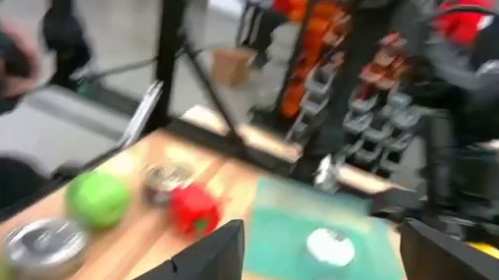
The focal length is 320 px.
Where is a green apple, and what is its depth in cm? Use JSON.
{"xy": [97, 192], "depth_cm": 43.5}
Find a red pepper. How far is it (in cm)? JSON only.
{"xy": [195, 215], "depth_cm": 47.8}
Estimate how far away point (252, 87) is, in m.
3.549
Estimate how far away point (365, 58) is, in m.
0.573
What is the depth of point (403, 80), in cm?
40.3
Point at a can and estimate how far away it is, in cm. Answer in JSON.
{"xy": [47, 244], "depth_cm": 38.4}
